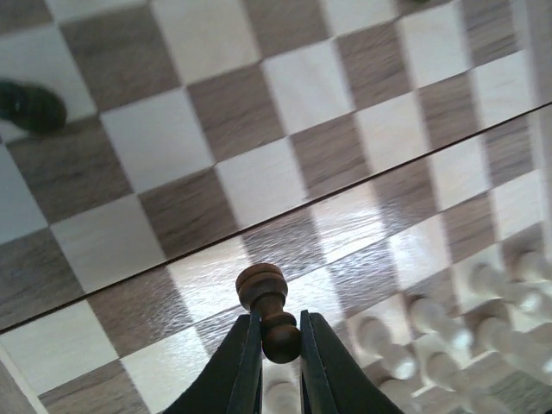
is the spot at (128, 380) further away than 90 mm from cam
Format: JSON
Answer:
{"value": true}
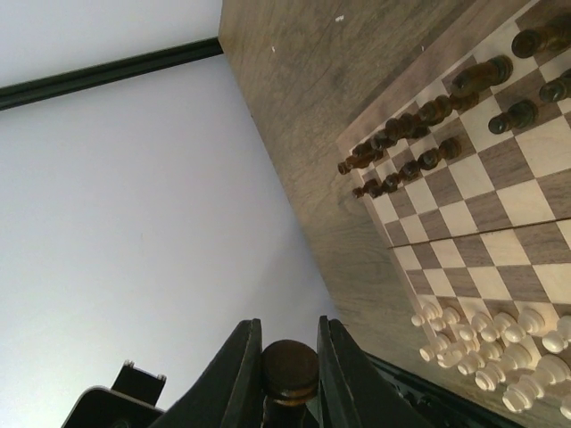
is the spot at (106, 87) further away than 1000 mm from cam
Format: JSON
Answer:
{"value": false}
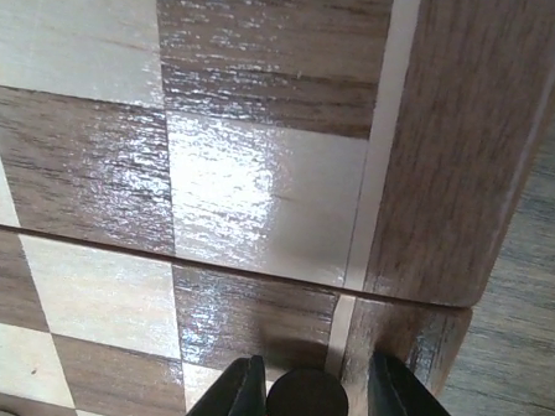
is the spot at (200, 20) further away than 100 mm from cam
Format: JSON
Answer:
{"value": false}
